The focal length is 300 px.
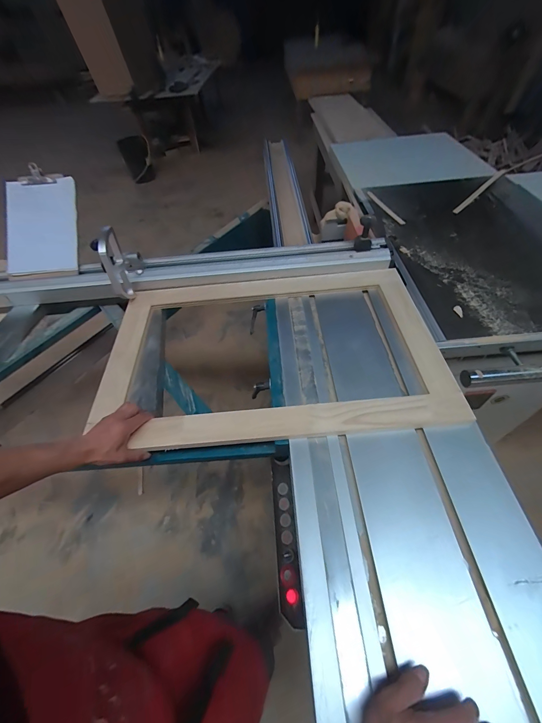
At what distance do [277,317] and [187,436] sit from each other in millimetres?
408

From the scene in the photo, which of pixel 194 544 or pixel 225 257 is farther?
pixel 194 544

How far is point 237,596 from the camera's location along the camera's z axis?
1164 millimetres

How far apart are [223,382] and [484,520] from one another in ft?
4.565

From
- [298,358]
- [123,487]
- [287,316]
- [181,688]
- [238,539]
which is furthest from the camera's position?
[123,487]

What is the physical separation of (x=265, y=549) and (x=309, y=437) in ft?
2.887

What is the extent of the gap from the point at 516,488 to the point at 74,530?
2.024 meters

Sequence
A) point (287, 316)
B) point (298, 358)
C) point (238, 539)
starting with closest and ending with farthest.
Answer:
point (298, 358) < point (287, 316) < point (238, 539)

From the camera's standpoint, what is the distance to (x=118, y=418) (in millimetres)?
606

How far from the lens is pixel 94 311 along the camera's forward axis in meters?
0.986

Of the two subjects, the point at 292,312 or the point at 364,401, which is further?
the point at 292,312

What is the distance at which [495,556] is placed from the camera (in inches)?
19.17

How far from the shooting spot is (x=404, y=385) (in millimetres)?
698

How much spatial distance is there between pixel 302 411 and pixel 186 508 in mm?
1034

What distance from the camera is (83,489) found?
149.2 cm

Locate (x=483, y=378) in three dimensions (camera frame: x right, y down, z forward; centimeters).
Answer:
(52.2, 4.1, 72.7)

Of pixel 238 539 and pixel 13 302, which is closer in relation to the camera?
pixel 13 302

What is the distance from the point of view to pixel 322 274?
915mm

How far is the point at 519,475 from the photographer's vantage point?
55.15 inches

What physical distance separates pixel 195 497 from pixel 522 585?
122.6 centimetres

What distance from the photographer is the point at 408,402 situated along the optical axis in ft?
2.076

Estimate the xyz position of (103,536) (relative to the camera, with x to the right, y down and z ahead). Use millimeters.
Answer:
(-735, 768, 1301)

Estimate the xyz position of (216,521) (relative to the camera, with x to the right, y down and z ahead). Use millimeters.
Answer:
(-243, 717, 1326)
